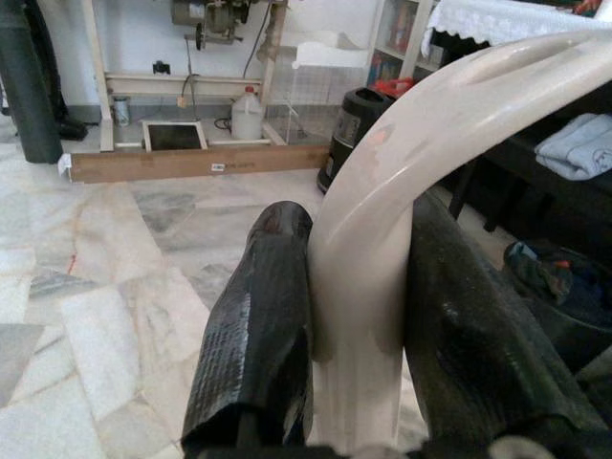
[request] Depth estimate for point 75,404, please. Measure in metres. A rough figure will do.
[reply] 0.76 metres
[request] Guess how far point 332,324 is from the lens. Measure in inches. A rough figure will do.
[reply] 3 inches
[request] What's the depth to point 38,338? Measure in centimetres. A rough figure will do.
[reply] 87 centimetres
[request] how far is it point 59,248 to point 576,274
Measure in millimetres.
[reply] 1373 millimetres
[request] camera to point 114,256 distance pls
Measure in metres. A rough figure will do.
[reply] 1.12 metres
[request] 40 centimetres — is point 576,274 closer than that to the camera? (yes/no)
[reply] no
